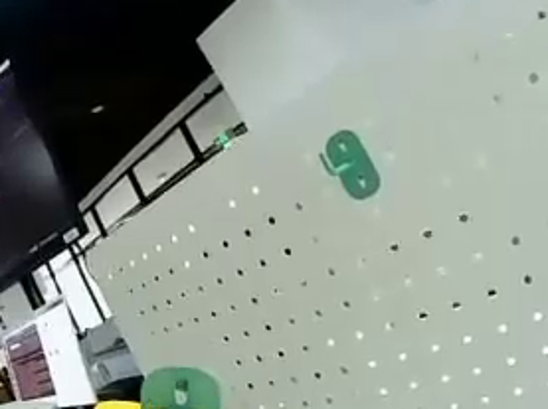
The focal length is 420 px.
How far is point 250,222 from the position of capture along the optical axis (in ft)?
1.054

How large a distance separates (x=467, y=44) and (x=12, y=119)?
2.210 ft

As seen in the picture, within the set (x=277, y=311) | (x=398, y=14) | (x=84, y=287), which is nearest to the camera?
(x=277, y=311)

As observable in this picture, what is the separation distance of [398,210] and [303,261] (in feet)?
0.272

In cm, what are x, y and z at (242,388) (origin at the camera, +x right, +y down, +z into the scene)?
(-2.4, 17.3, 36.9)

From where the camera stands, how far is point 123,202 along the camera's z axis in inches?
181.10

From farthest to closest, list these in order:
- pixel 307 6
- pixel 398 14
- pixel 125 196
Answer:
pixel 125 196, pixel 307 6, pixel 398 14

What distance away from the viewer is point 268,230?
31.5cm

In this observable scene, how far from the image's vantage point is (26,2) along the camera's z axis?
6.526 feet

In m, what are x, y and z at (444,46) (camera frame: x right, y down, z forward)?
(0.103, -0.090, 0.219)

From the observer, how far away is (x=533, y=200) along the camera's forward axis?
0.696 feet

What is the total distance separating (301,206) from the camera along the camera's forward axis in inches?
11.60

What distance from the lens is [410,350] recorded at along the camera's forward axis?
0.273 meters

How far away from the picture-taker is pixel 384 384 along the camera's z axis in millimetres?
289

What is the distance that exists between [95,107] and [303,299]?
11.529 feet

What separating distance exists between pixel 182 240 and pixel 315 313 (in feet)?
0.445

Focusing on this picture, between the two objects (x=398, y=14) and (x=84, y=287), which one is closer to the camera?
(x=398, y=14)

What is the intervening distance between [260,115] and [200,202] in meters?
2.651

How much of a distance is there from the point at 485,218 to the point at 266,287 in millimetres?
176

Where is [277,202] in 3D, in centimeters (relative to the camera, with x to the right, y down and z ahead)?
(0.3, -0.1, 30.5)

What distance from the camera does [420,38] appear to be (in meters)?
0.225

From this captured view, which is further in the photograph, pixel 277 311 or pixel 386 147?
pixel 277 311

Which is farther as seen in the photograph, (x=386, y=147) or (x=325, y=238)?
(x=325, y=238)
